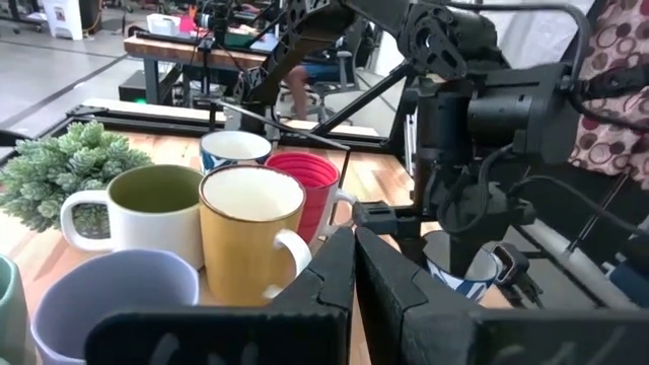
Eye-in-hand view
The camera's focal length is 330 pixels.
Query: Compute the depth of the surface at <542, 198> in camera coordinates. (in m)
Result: Around 2.245 metres.
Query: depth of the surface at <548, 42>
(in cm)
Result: Around 205.8 centimetres.
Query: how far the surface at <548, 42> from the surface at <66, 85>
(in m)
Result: Around 4.159 metres.
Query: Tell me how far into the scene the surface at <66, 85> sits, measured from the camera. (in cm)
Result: Around 322.8 centimetres.
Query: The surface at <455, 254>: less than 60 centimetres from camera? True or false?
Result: True.
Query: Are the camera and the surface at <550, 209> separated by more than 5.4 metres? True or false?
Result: False.
